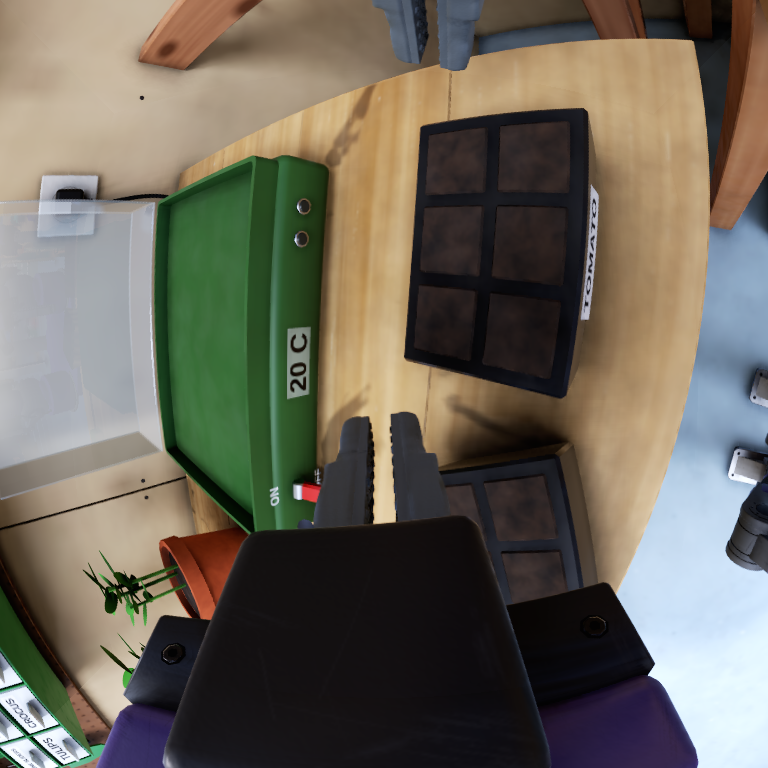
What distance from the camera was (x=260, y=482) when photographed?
0.31 metres

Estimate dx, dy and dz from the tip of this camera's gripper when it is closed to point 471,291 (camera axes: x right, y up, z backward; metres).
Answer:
(0.041, 0.063, -0.011)

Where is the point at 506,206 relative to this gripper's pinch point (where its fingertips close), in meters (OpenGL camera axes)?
(0.055, 0.099, 0.009)

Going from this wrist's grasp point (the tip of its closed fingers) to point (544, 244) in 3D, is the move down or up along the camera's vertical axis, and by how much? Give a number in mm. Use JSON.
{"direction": "up", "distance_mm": 79}

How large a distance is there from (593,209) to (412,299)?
0.10 metres

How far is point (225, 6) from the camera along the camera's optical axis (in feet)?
0.94

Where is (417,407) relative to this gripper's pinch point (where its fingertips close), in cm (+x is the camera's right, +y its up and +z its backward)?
(2.4, 0.5, -10.2)

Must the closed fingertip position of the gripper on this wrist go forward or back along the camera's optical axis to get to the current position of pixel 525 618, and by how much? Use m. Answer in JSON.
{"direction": "back", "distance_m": 0.115}

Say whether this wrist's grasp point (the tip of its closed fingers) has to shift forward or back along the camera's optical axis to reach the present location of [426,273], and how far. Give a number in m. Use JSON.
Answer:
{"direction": "forward", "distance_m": 0.027}

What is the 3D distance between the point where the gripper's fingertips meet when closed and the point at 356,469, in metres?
0.04

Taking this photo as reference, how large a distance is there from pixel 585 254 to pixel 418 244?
8.4cm

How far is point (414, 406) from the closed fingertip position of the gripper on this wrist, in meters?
0.10

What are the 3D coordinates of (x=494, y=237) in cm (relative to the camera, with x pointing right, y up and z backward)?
(4.9, 6.6, -16.6)

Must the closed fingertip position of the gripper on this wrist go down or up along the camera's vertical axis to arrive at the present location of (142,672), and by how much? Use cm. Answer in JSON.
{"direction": "down", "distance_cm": 2.6}

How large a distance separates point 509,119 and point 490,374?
0.397 feet

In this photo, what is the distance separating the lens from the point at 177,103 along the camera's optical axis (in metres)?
0.44

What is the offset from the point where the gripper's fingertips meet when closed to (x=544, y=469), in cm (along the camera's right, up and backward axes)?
(7.4, -1.8, -0.1)

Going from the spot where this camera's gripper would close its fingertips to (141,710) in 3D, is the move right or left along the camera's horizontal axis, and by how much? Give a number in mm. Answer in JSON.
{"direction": "left", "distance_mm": 35}

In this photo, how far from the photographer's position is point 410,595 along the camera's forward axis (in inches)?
1.43

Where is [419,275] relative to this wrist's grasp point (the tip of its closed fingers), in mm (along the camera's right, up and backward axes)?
(19, 75, -30)
